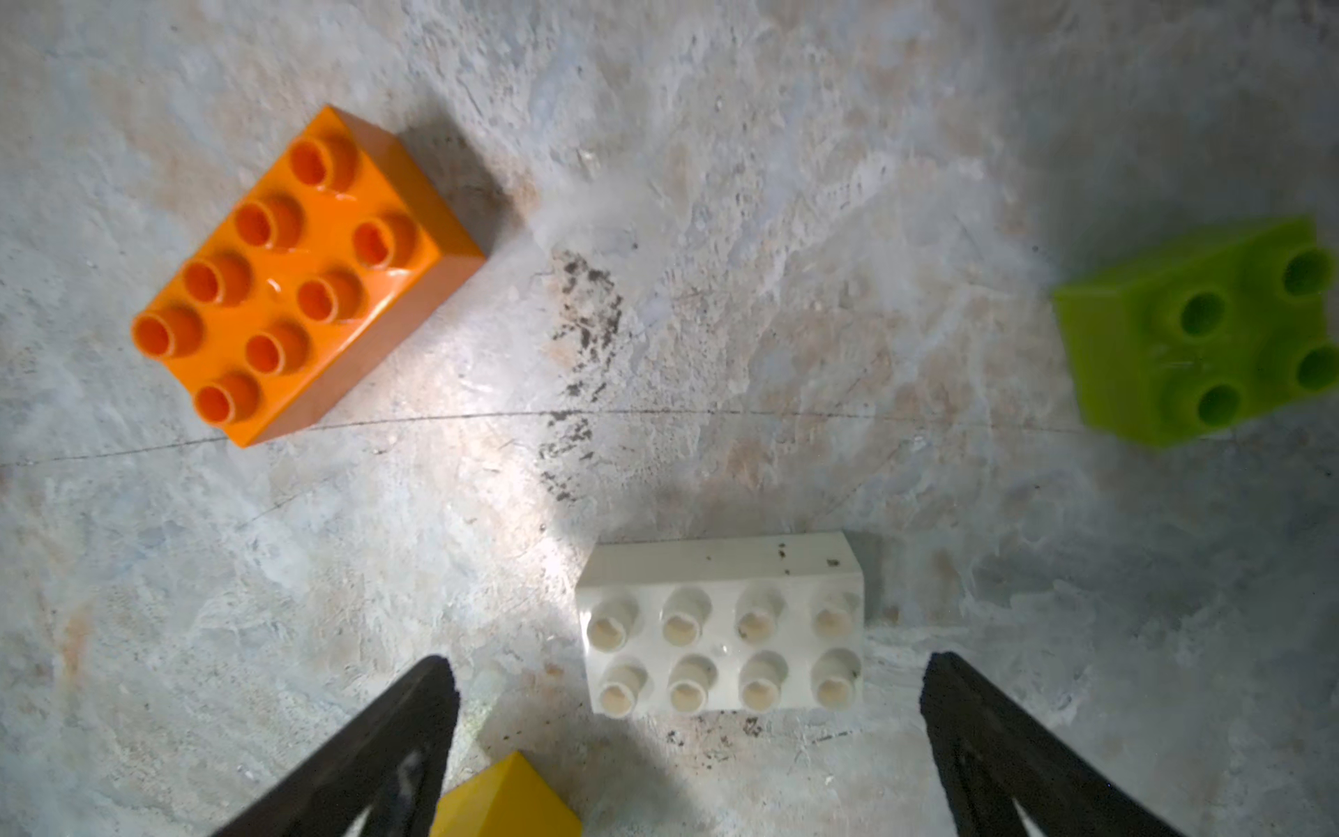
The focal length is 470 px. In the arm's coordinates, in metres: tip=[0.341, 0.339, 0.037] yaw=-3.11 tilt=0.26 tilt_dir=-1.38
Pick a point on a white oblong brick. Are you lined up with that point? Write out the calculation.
White oblong brick: pixel (723, 630)
Where the gripper would land: (686, 641)
Error right in the picture ≈ 0.008 m
Error up in the picture ≈ 0.002 m
Picture right, in the arm's axes = (cos(yaw), sin(yaw)) = (cos(-3.11), sin(-3.11)) = (-1.000, -0.032)
Picture up, in the arm's axes = (-sin(yaw), cos(yaw)) = (0.032, -1.000)
Move = error right × picture right + error up × picture up = 0.008 × (-1.000, -0.032) + 0.002 × (0.032, -1.000) = (-0.008, -0.002) m
Goal = tip + move = (0.341, 0.339) + (-0.008, -0.002) = (0.333, 0.337) m
Length of the move = √((-0.008)² + (-0.002)²) = 0.008 m
Lined up (within 0.02 m)? 0.008 < 0.02, so yes
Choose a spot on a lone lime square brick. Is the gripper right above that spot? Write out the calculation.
Lone lime square brick: pixel (1202, 333)
Where the gripper would land: (686, 641)
Error right in the picture ≈ 0.091 m
Error up in the picture ≈ 0.065 m
Picture right, in the arm's axes = (cos(yaw), sin(yaw)) = (cos(-3.11), sin(-3.11)) = (-1.000, -0.032)
Picture up, in the arm's axes = (-sin(yaw), cos(yaw)) = (0.032, -1.000)
Move = error right × picture right + error up × picture up = 0.091 × (-1.000, -0.032) + 0.065 × (0.032, -1.000) = (-0.089, -0.068) m
Goal = tip + move = (0.341, 0.339) + (-0.089, -0.068) = (0.252, 0.271) m
Length of the move = √((-0.089)² + (-0.068)²) = 0.112 m
Lined up (within 0.02 m)? 0.112 ≥ 0.02, so no
